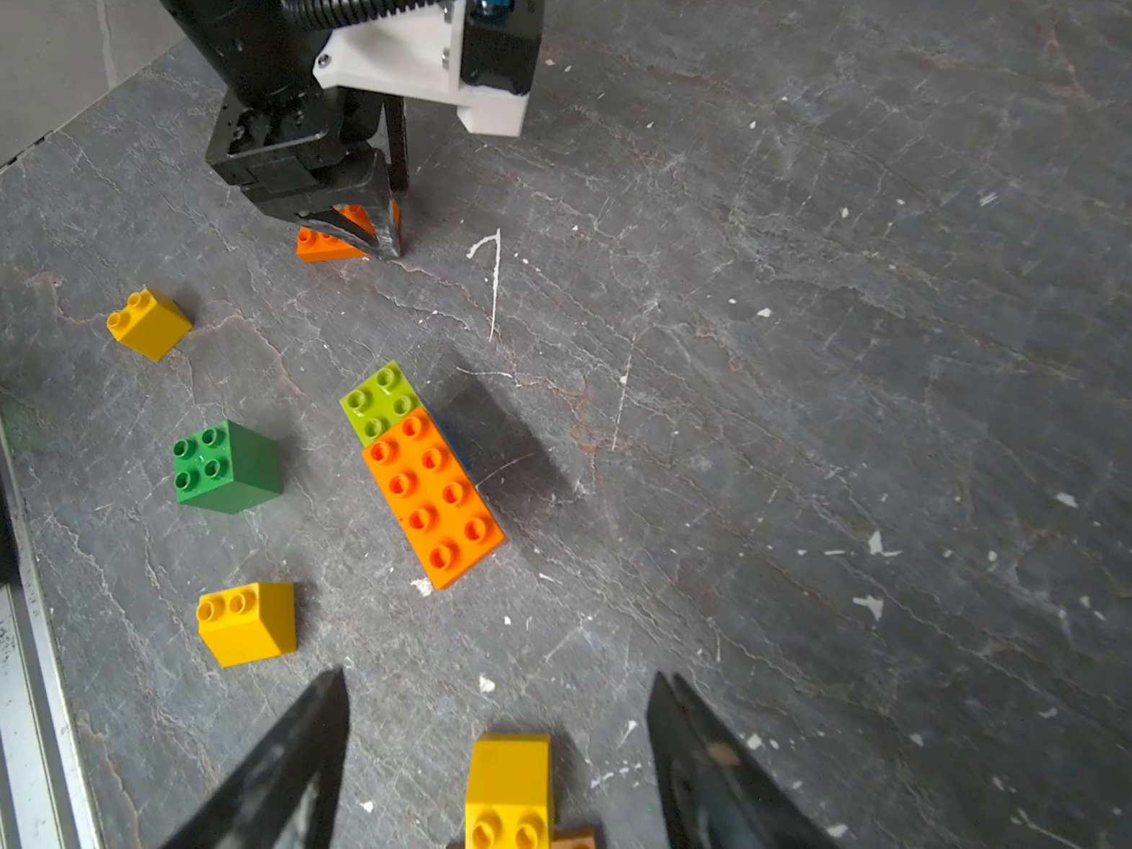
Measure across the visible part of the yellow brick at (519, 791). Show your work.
Actual size ≈ 3.3 cm
Opposite edges: (467, 791), (551, 791)
Size in pixels = 551 - 467 = 84 px
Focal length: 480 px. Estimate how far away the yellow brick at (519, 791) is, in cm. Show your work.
Distance = focal length * actual size / size in pixels = 480 * 3.3 / 84 = 18.9 cm
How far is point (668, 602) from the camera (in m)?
0.22
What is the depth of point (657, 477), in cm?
23.7
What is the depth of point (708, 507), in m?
0.23
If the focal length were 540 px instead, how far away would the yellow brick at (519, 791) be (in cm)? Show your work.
Distance = focal length * actual size / size in pixels = 540 * 3.3 / 84 = 21.2 cm
